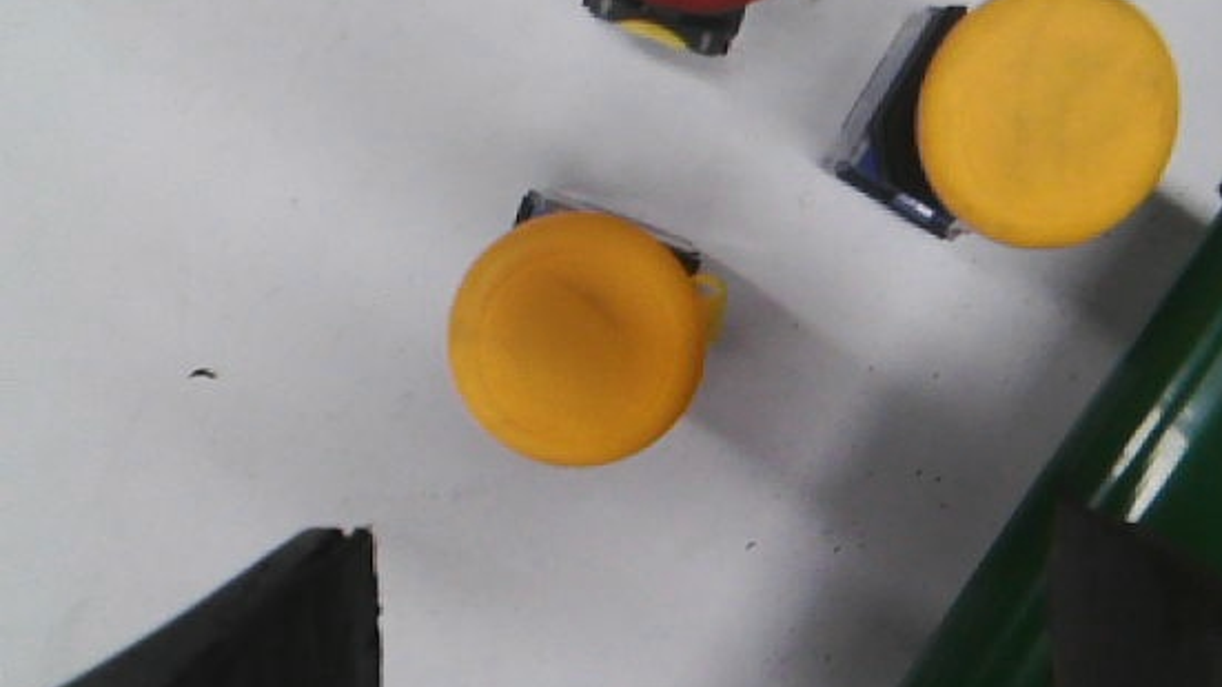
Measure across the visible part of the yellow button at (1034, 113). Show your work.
Real span: about 3.8 cm
Endpoints: (919, 113), (1176, 113)
Span in the image = 1176 - 919 = 257 px
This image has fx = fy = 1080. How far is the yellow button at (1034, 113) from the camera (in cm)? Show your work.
Depth = focal length * real span / span in the image = 1080 * 3.8 / 257 = 16.0 cm
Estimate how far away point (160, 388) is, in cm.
23.2
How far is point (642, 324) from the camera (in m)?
0.16
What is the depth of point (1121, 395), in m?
0.18
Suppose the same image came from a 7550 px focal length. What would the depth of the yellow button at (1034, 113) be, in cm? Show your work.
Depth = focal length * real span / span in the image = 7550 * 3.8 / 257 = 111.6 cm
